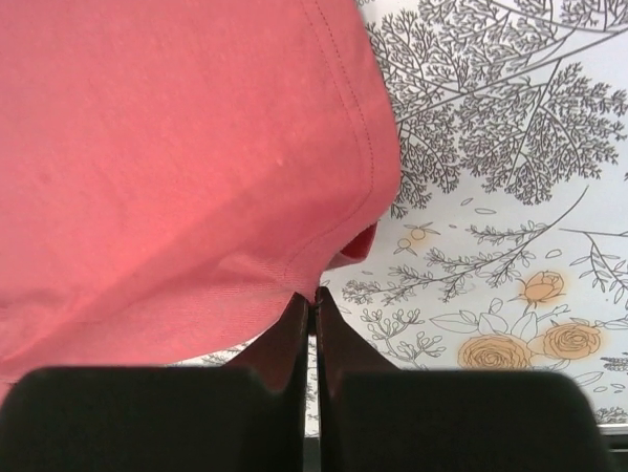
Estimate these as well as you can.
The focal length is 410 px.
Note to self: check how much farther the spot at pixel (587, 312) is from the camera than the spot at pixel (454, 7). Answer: 2.0 inches behind.
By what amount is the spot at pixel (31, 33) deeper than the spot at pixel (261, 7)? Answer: 1.2 inches behind.
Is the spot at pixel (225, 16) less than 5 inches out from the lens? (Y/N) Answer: N
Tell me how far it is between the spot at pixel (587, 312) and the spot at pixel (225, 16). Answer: Estimated: 8.6 inches.
